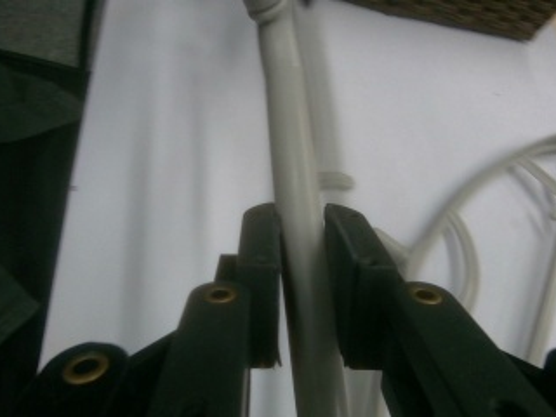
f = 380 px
Depth of the point at (155, 160) from the viewer (meters)? Number only.
Answer: 0.233
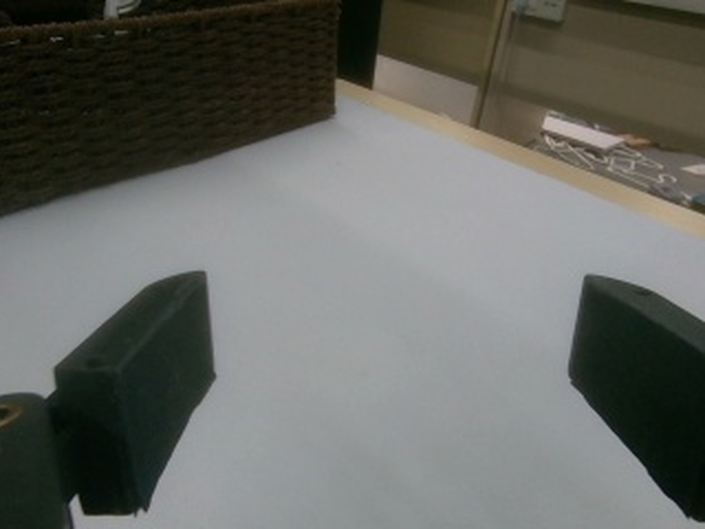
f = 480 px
Depth of the point at (9, 181) from the viewer (meters)? Number only.
Answer: 0.336
